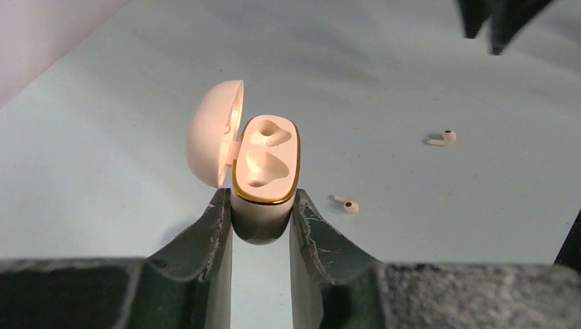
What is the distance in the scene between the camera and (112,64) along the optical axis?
0.536 meters

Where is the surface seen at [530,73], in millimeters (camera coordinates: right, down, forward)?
(306, -117, 465)

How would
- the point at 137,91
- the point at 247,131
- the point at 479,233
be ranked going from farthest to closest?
the point at 137,91 > the point at 479,233 > the point at 247,131

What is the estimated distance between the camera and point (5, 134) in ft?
1.631

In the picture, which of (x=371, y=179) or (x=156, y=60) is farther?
(x=156, y=60)

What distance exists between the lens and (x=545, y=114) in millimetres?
439

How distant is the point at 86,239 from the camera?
16.52 inches

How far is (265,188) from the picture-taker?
115 millimetres

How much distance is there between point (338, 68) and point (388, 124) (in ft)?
0.357

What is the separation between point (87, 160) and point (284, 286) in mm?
312

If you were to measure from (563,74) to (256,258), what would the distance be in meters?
0.442

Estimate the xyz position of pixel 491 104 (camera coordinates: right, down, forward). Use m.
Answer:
(0.248, -0.074, 0.451)

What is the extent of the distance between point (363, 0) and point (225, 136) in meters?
0.512

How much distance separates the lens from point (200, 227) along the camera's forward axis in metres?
0.099

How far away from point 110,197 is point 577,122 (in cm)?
57.1

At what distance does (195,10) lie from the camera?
0.570 meters

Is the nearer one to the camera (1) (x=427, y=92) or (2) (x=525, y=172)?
(2) (x=525, y=172)

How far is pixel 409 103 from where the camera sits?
461mm

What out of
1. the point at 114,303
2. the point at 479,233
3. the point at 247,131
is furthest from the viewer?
the point at 479,233

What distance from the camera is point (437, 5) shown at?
1.731 ft

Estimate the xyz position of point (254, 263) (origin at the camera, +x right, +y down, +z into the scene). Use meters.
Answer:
(-0.041, 0.109, 0.393)

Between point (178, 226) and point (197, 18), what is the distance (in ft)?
1.125

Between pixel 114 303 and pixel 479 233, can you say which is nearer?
pixel 114 303
